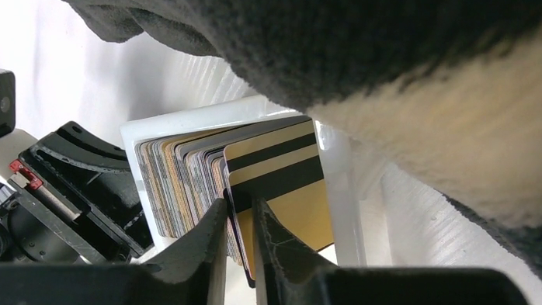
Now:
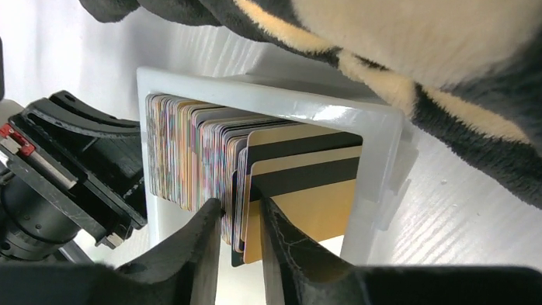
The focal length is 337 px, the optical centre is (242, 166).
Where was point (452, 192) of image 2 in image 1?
[442, 226]
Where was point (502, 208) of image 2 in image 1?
[487, 244]
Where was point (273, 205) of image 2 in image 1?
moved
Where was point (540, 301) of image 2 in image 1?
on the gripper
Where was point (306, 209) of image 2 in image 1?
hidden
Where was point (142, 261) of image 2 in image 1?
on the gripper
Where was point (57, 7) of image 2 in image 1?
[57, 13]
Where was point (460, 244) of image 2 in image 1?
hidden
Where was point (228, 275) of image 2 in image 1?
hidden
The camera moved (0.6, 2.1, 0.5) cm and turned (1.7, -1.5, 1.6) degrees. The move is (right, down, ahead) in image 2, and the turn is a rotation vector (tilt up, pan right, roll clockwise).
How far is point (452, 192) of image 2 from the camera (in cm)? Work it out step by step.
In image 1: (442, 226)
Lens distortion: small
Without the rotation = (442, 226) rotated by (-1.7, 1.5, -1.6) degrees = (457, 232)
Parallax in y = 232 − 192 = 40 px
Pixels from centre = 232 − 166 = 66 px
Depth = (focal length × move down − pixels from centre × move ahead) / parallax = (337 × 2.1 − 66 × 0.5) / 40 = (707.7 − 33) / 40 = 674.7 / 40 = 16.9 cm
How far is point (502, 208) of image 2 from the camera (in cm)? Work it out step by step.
In image 1: (487, 244)
Lens distortion: small
Without the rotation = (487, 244) rotated by (-1.7, 1.5, -1.6) degrees = (505, 249)
Parallax in y = 249 − 208 = 41 px
Pixels from centre = 249 − 166 = 83 px
Depth = (focal length × move down − pixels from centre × move ahead) / parallax = (337 × 2.1 − 83 × 0.5) / 41 = (707.7 − 41.5) / 41 = 666.2 / 41 = 16.2 cm
